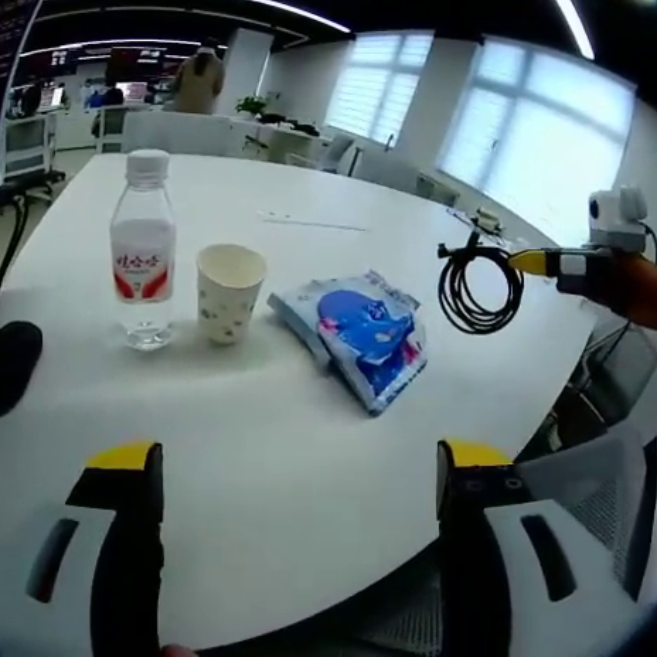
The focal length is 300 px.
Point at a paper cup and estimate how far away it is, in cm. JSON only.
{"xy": [230, 268], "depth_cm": 27.0}
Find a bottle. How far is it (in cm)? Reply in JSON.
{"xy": [142, 228], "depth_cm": 18.2}
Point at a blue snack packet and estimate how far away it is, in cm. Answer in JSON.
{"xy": [358, 324], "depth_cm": 34.4}
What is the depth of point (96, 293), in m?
0.287
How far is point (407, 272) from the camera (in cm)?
56.2
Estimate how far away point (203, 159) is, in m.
0.891
